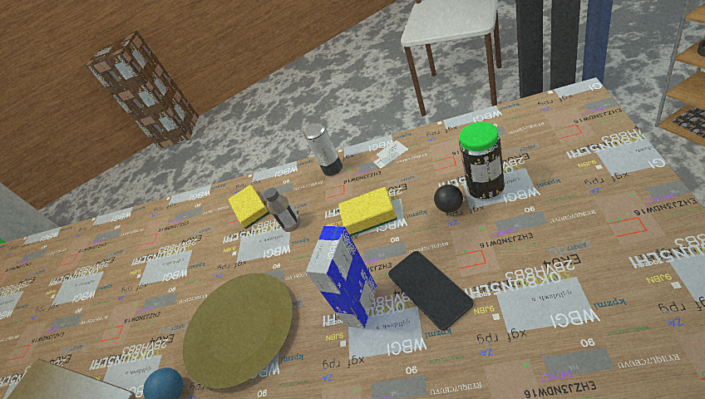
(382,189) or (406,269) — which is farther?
(382,189)

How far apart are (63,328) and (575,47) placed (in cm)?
191.6

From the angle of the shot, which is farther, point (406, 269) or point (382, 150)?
point (382, 150)

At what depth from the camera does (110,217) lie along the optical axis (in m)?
1.253

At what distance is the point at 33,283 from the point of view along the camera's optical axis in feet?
3.796

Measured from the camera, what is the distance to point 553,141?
895mm

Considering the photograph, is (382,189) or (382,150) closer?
(382,189)

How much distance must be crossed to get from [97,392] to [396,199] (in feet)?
2.371

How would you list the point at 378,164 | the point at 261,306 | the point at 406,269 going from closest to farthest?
the point at 406,269 → the point at 261,306 → the point at 378,164

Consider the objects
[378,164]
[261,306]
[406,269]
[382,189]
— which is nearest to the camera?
[406,269]

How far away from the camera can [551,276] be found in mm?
702

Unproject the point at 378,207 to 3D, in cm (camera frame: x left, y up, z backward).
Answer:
(-5.5, -1.7, -88.0)

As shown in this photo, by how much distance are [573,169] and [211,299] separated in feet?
2.595

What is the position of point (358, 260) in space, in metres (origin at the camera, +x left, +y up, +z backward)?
(-0.011, -0.105, -0.719)

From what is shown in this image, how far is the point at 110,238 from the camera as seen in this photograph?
3.880 feet

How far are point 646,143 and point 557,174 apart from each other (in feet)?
0.580

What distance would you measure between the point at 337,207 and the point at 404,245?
0.206 meters

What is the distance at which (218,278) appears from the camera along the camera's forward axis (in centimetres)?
94.6

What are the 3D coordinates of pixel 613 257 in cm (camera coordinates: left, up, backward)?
(-43.2, -9.5, -69.0)

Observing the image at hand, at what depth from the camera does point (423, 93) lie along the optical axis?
2.483 meters

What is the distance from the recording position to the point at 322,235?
669 mm

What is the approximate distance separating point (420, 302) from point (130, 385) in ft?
1.960

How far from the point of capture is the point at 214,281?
37.12 inches
